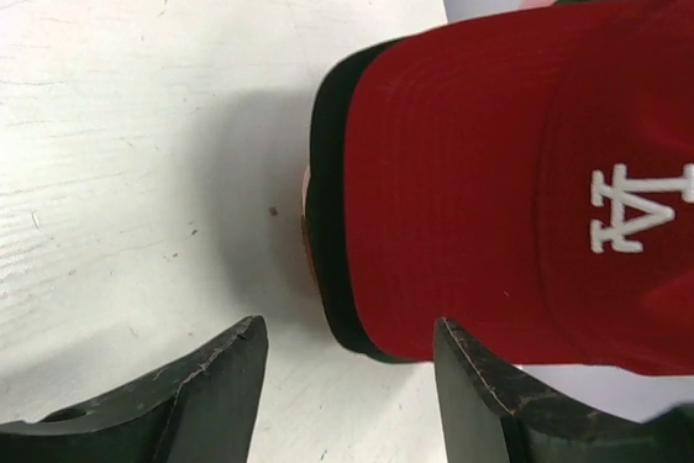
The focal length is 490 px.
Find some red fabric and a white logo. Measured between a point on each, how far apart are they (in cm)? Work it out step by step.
Red fabric: at (483, 121), depth ≈ 18.8 cm
White logo: at (624, 188), depth ≈ 17.2 cm
Difference in the image plane ≈ 5.5 cm
Depth difference = 18.8 - 17.2 = 1.6 cm
Total distance = sqrt(difference in the image plane^2 + depth difference^2) = sqrt(5.5^2 + 1.6^2) = 5.7 cm
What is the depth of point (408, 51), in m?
0.20
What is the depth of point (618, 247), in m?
0.17
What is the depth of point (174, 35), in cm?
21.9
